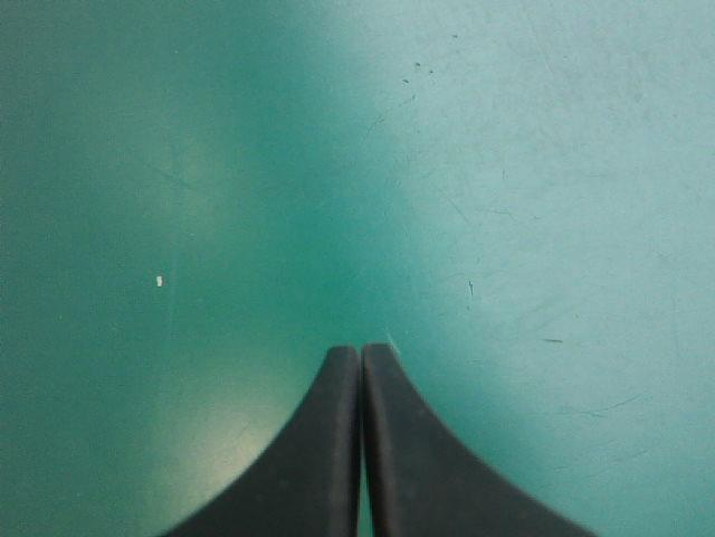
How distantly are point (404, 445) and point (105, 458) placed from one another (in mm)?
309

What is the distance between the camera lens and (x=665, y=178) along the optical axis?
30.5cm

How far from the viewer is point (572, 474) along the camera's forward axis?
280mm

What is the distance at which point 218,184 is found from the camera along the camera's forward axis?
1.168 feet

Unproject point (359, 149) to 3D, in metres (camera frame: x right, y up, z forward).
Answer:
(0.004, 0.057, 0.344)

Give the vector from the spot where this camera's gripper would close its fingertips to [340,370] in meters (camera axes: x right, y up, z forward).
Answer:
(-0.004, 0.008, -0.018)

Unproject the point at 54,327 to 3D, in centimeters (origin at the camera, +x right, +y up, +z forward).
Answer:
(-18.9, -5.5, 35.3)

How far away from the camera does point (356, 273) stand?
1.066 ft

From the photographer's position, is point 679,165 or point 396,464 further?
point 679,165

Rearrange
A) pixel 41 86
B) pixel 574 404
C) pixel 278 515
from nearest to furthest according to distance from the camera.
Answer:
1. pixel 278 515
2. pixel 574 404
3. pixel 41 86

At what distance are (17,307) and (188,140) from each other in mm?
154

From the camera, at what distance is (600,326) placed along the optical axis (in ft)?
0.961

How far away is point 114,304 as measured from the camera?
1.146 feet

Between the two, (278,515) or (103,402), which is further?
(103,402)

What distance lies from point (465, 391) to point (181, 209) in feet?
0.678

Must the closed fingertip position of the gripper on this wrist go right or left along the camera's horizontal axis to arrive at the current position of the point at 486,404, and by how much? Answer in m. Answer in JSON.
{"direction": "right", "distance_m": 0.069}

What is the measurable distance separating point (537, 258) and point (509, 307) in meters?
0.031

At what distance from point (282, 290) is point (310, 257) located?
0.084 ft

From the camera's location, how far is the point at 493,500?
0.210 feet

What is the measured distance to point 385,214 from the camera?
33.0 centimetres

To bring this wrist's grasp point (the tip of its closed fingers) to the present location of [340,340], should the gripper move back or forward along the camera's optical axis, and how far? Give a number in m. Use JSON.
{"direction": "forward", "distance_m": 0.197}

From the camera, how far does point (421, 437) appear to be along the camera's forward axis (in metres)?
0.080

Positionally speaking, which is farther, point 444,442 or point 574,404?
point 574,404

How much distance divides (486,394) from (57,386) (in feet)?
0.845

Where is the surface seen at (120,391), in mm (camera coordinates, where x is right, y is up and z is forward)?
(-140, -91, 335)

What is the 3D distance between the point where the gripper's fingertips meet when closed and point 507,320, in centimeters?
20.1

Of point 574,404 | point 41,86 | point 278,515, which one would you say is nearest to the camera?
point 278,515
